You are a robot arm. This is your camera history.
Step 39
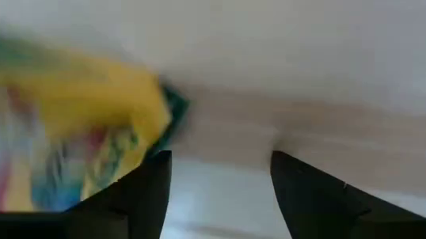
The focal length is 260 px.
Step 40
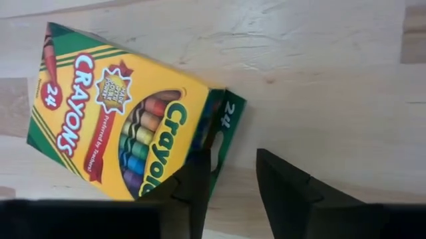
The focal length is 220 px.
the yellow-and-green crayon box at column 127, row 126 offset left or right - 0.052 m left
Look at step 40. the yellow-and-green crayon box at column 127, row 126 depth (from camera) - 0.105 m
